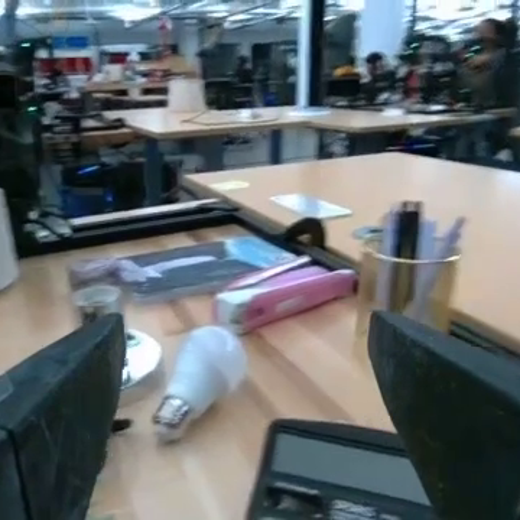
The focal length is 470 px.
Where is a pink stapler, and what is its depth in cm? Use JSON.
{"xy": [289, 288], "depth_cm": 47.8}
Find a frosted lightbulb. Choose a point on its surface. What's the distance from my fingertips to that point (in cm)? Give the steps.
Where the fingertips would meet: pixel (251, 337), depth ≈ 10.9 cm
Frosted lightbulb: pixel (210, 370), depth ≈ 33.9 cm
Ahead = object depth - fingertip depth = 33.9 - 10.9 = 23.0 cm
Right of the fingertips ≈ -0.7 cm
Down from the fingertips ≈ 6.3 cm
Total distance = sqrt(ahead^2 + right^2 + down^2) = sqrt(23.0^2 + (-0.7)^2 + 6.3^2) = 23.9 cm
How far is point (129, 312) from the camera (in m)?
0.51
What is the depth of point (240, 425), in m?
0.34
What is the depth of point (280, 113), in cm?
268.8
